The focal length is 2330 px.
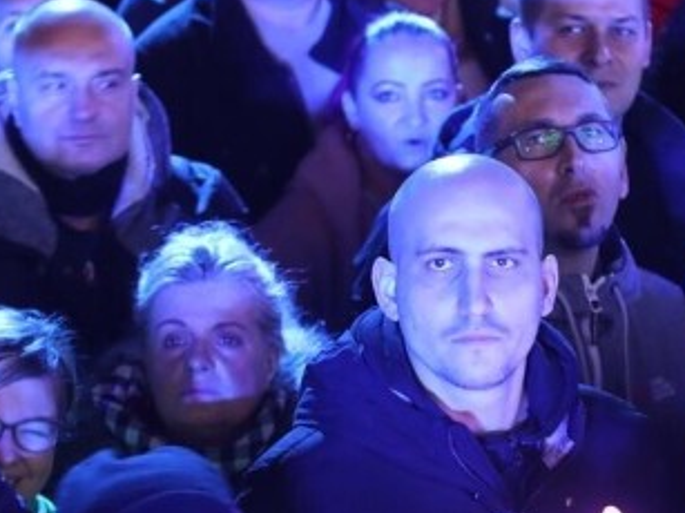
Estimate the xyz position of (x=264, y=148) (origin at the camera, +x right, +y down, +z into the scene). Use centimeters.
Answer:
(-18, -25, 529)

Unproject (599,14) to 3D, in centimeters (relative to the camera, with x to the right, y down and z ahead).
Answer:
(55, -52, 499)

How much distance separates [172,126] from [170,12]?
1.00 feet

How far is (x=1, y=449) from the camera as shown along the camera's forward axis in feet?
12.0

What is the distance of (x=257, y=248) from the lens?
4.40m

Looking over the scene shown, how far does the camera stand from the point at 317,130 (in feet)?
17.4

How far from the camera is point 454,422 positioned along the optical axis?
3.39 meters

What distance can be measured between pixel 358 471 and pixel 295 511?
4.2 inches

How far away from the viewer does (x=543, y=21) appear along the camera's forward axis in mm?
5037

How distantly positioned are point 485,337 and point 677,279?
1.59m

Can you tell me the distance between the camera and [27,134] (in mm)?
4543

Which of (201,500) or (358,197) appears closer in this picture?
(201,500)

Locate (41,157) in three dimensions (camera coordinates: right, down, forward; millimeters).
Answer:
(-579, -192, 4531)

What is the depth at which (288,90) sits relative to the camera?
5319mm

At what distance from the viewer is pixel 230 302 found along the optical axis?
4.01 m

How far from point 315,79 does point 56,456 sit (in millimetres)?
1717

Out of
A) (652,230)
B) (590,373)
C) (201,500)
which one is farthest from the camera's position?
(652,230)

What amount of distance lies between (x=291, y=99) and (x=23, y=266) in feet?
3.47

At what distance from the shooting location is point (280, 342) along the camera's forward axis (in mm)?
4032

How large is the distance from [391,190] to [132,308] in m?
0.77

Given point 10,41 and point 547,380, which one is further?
point 10,41

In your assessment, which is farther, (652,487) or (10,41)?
(10,41)

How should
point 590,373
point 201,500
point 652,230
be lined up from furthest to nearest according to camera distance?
point 652,230 → point 590,373 → point 201,500
